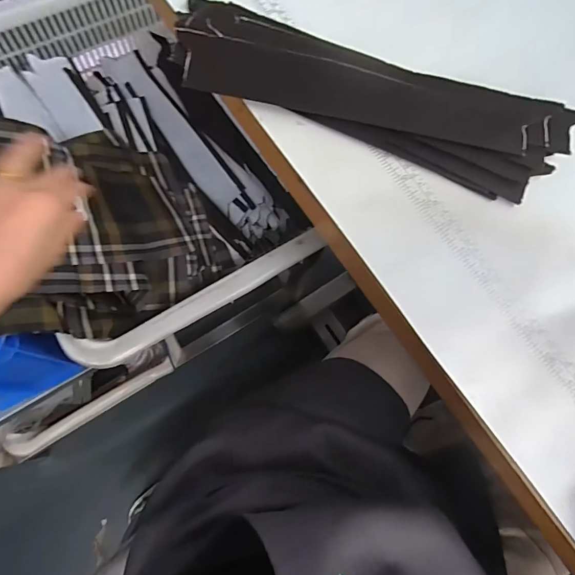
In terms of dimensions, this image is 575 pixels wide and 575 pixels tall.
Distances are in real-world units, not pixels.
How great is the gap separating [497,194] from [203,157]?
386mm

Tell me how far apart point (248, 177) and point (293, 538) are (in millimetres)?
443

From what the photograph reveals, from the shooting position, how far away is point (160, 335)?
396mm

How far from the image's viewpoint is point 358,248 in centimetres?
31.4

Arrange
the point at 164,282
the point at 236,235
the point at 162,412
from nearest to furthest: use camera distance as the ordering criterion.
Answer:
the point at 164,282 < the point at 236,235 < the point at 162,412

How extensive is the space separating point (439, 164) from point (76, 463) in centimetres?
97.7

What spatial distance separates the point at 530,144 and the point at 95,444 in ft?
3.34

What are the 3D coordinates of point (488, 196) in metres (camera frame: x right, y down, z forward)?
(0.170, -0.078, 0.341)

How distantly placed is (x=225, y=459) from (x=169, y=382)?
66.6cm

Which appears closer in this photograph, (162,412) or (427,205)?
(427,205)

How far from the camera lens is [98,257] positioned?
0.40 meters

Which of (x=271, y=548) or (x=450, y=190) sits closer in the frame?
(x=271, y=548)

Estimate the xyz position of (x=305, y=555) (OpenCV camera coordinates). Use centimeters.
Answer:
(0.9, 13.0, 19.5)

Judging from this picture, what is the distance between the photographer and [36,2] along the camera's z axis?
19.82 inches

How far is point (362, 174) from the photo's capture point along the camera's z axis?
335 millimetres

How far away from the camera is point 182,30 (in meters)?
0.34

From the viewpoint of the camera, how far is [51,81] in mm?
516

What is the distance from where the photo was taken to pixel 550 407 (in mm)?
301

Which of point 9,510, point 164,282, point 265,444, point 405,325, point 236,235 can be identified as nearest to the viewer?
point 405,325

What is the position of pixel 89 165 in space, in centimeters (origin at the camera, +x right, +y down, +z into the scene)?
(-21.8, -13.4, 43.7)

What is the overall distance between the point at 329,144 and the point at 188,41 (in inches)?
5.77

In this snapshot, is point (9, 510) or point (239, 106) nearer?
point (239, 106)

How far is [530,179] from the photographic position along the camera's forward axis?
0.35 metres
